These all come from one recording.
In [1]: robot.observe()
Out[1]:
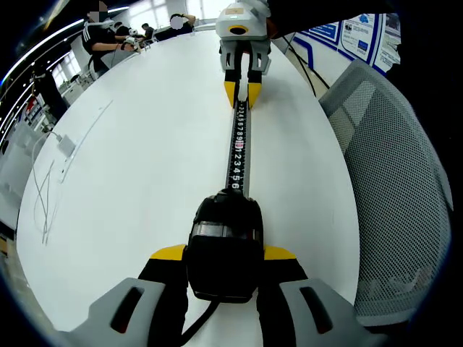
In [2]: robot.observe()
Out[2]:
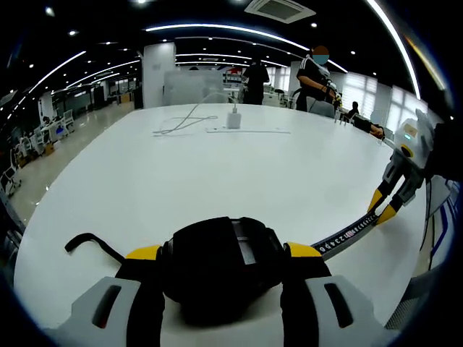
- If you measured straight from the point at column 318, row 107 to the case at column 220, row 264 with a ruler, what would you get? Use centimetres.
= 157.4
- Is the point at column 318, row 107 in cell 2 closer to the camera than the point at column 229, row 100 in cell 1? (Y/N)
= N
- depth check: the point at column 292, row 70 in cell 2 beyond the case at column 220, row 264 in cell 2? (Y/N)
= Y
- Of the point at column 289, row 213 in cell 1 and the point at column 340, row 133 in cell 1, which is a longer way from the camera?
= point at column 340, row 133 in cell 1
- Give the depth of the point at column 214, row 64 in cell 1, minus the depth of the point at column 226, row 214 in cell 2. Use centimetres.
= 19.0
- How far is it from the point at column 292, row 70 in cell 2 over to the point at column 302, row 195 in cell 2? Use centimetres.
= 670.0
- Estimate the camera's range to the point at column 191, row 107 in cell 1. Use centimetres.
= 26.7
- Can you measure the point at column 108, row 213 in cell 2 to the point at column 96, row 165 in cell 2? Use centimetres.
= 19.9
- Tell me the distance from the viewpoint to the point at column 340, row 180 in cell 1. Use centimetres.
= 18.4
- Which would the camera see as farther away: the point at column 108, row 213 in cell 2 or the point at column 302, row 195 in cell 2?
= point at column 302, row 195 in cell 2
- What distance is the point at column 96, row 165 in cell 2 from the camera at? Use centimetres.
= 27.3
